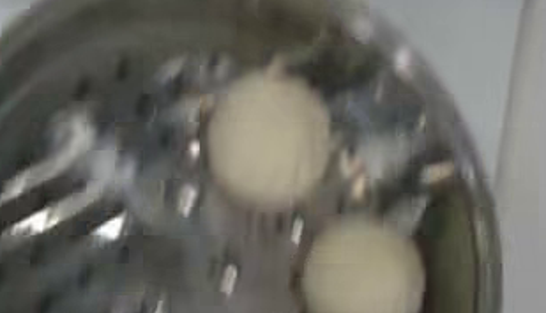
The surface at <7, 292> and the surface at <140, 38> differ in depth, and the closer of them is the surface at <7, 292>.
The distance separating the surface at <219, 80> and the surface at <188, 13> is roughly 4.4 cm.
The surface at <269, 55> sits 37.1 cm from the camera.
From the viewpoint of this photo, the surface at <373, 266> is 32.9 cm away.
